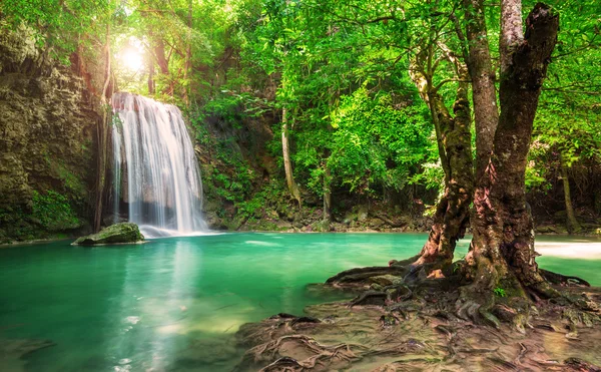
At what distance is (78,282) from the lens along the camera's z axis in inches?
278

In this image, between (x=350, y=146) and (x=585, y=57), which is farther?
(x=350, y=146)

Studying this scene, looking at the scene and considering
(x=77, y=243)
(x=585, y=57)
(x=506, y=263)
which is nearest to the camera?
(x=506, y=263)

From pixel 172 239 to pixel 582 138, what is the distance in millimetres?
15455

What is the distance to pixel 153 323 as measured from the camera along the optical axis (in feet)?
14.5

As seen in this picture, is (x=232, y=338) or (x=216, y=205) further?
(x=216, y=205)

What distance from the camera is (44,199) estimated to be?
1482 cm

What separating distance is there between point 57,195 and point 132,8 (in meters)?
13.1

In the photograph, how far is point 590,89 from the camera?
5969 millimetres

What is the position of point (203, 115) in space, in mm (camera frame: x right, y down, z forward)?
(-6840, -4962, 24969)

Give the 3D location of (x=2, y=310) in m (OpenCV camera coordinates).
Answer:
(-4.27, 1.78, 5.06)

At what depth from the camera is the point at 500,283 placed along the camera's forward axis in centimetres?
417

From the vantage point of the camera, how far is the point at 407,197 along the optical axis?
22906 millimetres

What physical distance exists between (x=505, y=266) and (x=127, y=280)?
22.3 ft

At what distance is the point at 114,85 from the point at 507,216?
62.9 feet

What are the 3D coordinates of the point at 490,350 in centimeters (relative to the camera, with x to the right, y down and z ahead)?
(161, 139, 299)

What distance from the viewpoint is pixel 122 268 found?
8672 mm

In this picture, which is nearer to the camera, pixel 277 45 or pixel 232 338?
pixel 232 338

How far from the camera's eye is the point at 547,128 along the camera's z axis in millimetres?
7816

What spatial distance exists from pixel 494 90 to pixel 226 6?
26389 mm

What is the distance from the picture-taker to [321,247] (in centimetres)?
1364

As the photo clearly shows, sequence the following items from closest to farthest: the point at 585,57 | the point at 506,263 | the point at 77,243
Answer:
the point at 506,263, the point at 585,57, the point at 77,243

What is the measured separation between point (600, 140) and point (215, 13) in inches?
998
